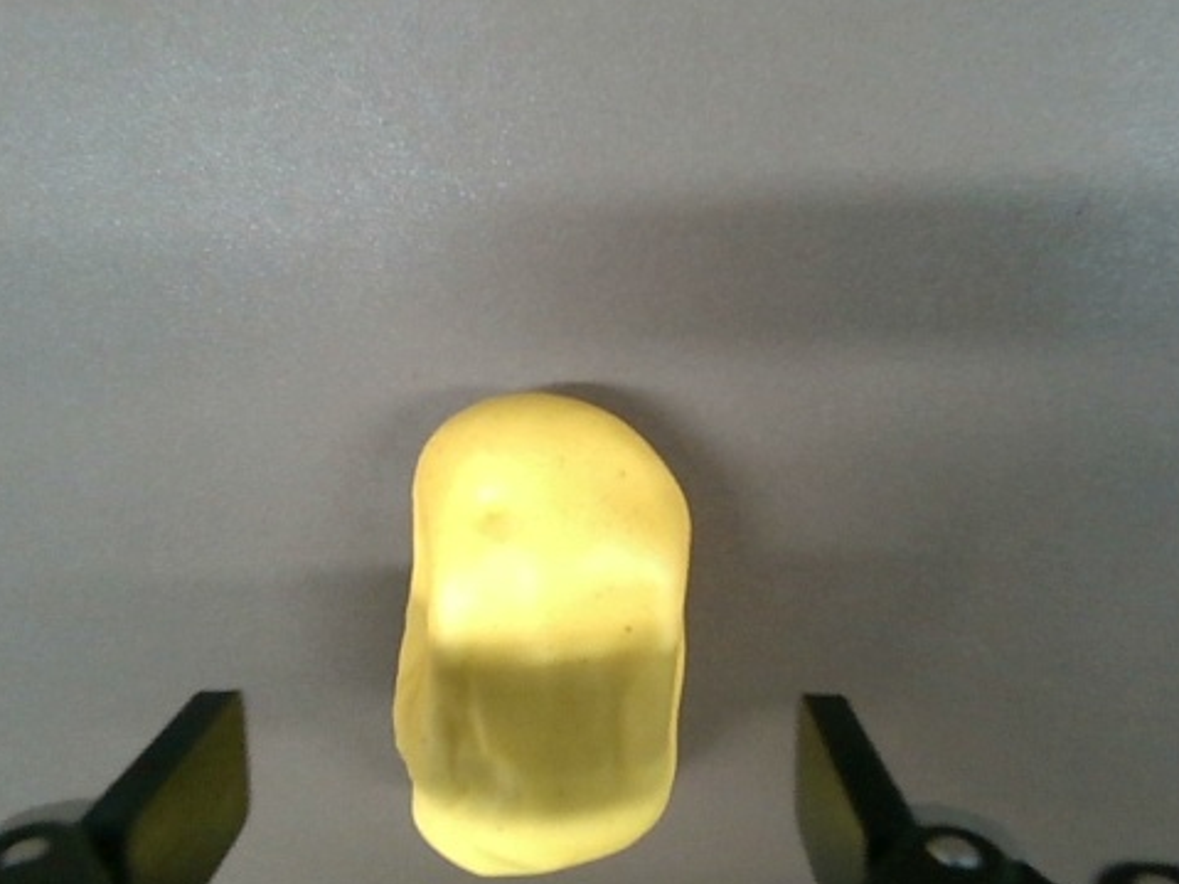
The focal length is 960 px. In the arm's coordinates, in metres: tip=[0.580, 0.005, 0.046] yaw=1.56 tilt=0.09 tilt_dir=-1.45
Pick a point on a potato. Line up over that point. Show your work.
Potato: pixel (542, 631)
Where the gripper would land: (524, 754)
Offset right in the picture ≈ 0.004 m
Offset up in the picture ≈ 0.022 m
Picture right, in the arm's axes = (cos(yaw), sin(yaw)) = (cos(1.56), sin(1.56)) = (0.011, 1.000)
Picture up, in the arm's axes = (-sin(yaw), cos(yaw)) = (-1.000, 0.011)
Move = offset right × picture right + offset up × picture up = 0.004 × (0.011, 1.000) + 0.022 × (-1.000, 0.011) = (-0.022, 0.004) m
Goal = tip + move = (0.580, 0.005) + (-0.022, 0.004) = (0.558, 0.009) m
Distance to move = √((-0.022)² + 0.004²) = 0.022 m
Lined up before moving (within 0.02 m)? 0.022 ≥ 0.02, so no
